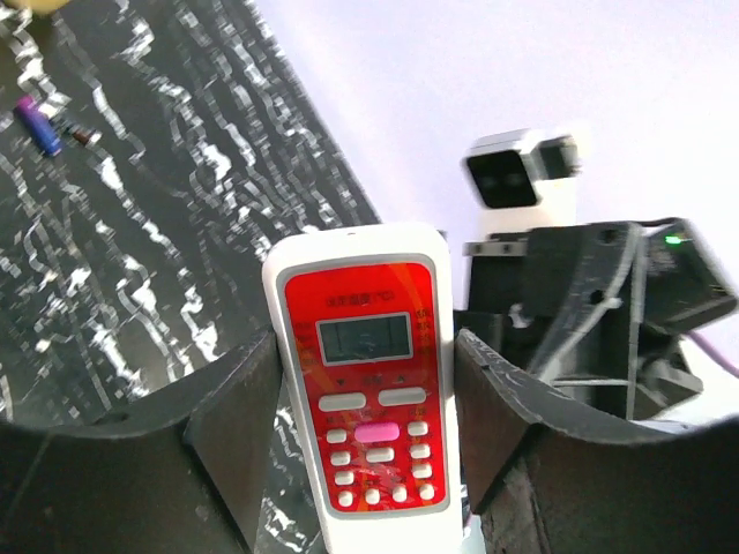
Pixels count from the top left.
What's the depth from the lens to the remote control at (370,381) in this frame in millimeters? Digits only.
137
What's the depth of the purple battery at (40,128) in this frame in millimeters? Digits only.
331
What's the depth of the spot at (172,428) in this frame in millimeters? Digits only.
68
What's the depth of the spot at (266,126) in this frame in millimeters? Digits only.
574
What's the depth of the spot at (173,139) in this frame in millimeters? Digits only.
441
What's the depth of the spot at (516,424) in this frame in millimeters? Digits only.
81
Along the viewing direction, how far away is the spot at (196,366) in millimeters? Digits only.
368
